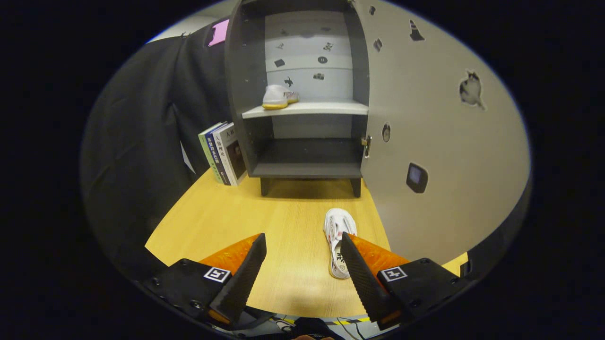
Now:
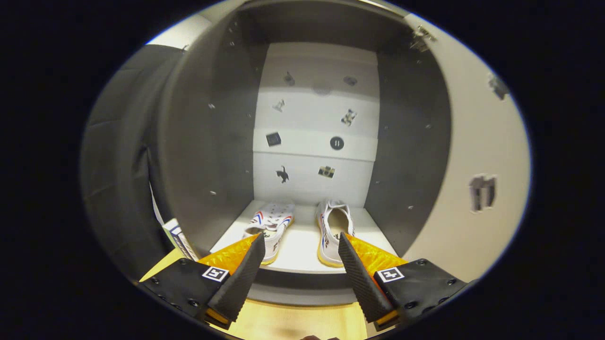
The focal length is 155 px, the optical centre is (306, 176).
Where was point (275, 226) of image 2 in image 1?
[285, 97]
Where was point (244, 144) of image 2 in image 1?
[261, 66]
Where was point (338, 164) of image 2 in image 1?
[326, 71]
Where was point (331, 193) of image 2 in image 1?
[325, 88]
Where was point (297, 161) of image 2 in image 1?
[297, 72]
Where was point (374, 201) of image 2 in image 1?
[356, 93]
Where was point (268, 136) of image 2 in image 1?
[276, 62]
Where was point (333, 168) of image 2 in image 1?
[323, 73]
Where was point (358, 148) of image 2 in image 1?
[338, 61]
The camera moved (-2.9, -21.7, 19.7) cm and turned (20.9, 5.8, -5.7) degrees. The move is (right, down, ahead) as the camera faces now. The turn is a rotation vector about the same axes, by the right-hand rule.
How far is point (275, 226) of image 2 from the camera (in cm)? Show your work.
Same point in image 1: (285, 97)
Lens distortion: too large to triangulate
Estimated depth ~ 25.7 cm
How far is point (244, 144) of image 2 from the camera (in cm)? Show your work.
Same point in image 1: (261, 66)
Lens distortion: too large to triangulate
Estimated depth ~ 34.0 cm
